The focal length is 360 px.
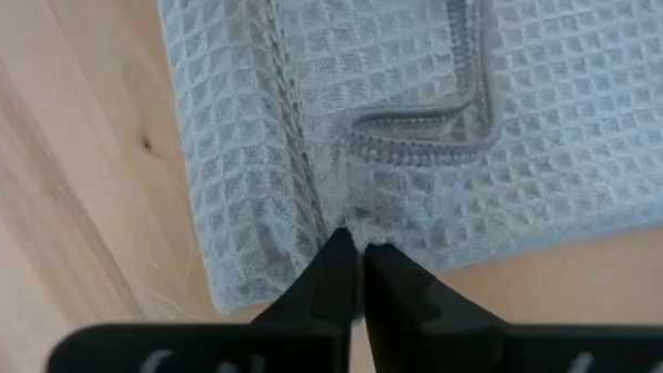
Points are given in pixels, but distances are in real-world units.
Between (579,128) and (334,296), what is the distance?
10.7 centimetres

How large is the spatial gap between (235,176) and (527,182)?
0.09 metres

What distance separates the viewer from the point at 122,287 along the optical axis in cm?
12.5

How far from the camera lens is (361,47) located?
11.8 centimetres

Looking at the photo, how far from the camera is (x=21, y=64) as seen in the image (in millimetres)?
121

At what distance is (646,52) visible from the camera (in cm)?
12.1

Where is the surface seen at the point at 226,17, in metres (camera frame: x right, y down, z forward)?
(-0.033, -0.053, 0.111)

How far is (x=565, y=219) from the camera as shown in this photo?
0.12 meters

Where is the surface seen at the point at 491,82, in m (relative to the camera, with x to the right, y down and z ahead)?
(0.053, -0.034, 0.119)

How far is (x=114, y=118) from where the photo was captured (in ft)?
0.40

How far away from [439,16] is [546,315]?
110 mm

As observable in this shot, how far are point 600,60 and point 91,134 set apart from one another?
6.89 inches

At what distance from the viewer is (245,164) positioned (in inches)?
4.32

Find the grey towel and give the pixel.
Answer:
(356,210)

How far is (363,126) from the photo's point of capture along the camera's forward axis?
0.383 ft
